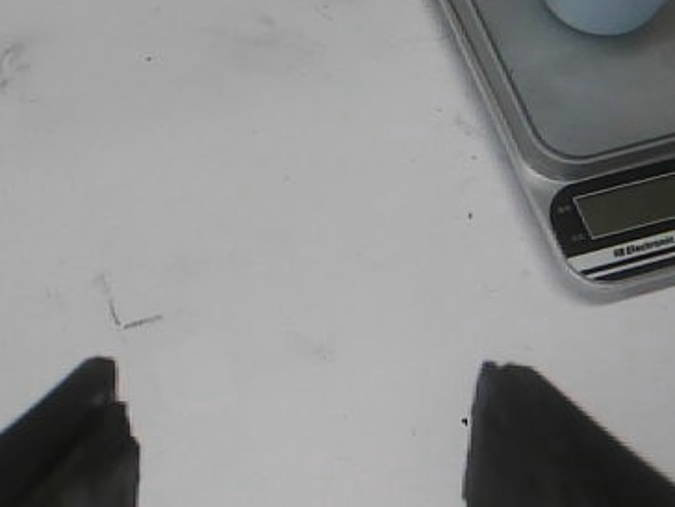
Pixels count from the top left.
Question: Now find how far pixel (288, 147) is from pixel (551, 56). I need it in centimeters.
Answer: Approximately 12.9 centimeters.

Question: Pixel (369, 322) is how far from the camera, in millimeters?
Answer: Around 398 millimeters.

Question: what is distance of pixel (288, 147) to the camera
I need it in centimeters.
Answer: 43.1 centimeters from the camera.

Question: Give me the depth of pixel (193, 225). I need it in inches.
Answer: Looks like 16.2 inches.

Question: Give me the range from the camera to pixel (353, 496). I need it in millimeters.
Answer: Around 367 millimeters.

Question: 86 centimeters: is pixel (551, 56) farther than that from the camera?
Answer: no

